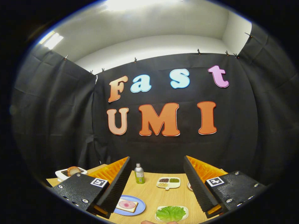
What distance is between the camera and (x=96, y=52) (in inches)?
67.36

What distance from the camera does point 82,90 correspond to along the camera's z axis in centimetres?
113.6

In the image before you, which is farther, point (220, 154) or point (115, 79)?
point (115, 79)

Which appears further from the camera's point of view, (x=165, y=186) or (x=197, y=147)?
(x=197, y=147)

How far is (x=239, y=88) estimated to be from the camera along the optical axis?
67.1 cm

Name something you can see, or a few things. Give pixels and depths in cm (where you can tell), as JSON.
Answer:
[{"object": "blue plate", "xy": [140, 206]}, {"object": "leafy greens", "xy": [171, 213]}, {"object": "white toaster", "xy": [65, 173]}, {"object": "white divided dish", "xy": [168, 183], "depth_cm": 51.1}, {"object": "wooden worktop", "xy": [151, 194]}, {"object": "small pale tray", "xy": [186, 210]}]

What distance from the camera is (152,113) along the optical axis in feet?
3.019

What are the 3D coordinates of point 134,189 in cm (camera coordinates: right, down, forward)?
(-11.6, 55.9, 46.6)

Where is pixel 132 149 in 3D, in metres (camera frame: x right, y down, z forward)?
(-0.178, 0.420, 0.944)

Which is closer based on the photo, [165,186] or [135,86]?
[165,186]

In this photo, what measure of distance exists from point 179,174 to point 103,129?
3.261 feet

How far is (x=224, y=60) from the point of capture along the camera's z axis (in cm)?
77.2

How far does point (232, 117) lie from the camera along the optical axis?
665mm

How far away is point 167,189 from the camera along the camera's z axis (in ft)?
1.425

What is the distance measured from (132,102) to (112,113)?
11.09 inches

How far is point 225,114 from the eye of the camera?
696 mm

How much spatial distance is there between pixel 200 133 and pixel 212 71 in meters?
0.713

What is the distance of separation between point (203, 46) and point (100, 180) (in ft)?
5.395
